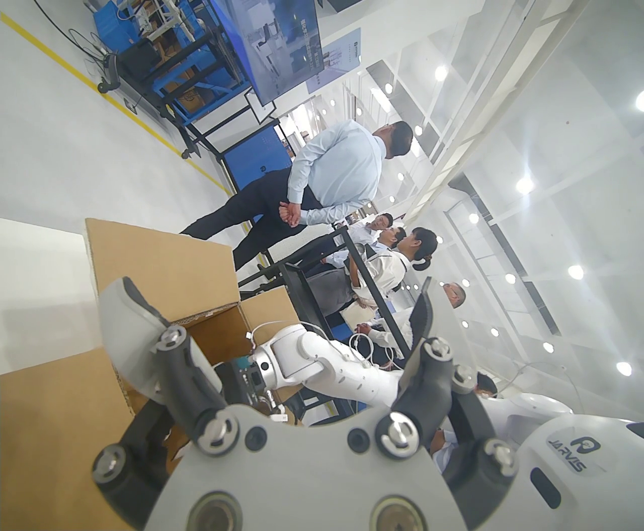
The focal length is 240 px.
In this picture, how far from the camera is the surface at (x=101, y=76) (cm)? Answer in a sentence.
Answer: The estimated depth of the surface at (x=101, y=76) from the camera is 168 cm.
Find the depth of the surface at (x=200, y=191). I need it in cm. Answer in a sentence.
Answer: The range from the camera to the surface at (x=200, y=191) is 252 cm.
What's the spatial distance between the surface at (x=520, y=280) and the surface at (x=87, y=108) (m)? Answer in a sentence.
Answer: Measured in 3D, the distance from the surface at (x=520, y=280) to the surface at (x=87, y=108) is 7.05 m.
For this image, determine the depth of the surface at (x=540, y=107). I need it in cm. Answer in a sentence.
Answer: The distance between the lens and the surface at (x=540, y=107) is 358 cm.
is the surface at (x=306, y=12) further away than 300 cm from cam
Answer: Nope
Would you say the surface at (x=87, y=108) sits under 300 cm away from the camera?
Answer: Yep
